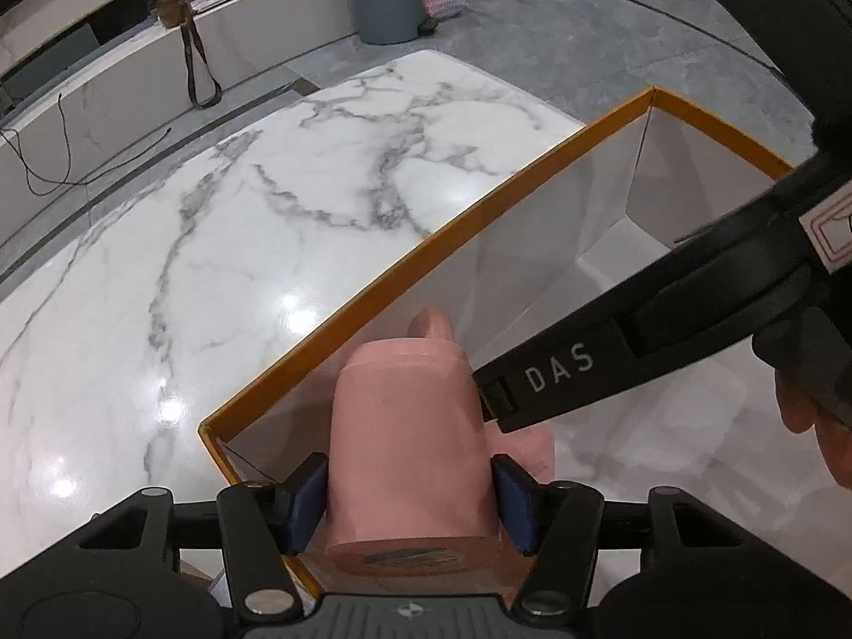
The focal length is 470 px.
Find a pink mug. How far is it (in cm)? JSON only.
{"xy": [412, 491], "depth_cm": 12.0}
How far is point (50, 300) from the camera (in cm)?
36.3
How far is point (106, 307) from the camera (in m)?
0.344
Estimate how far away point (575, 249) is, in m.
0.284
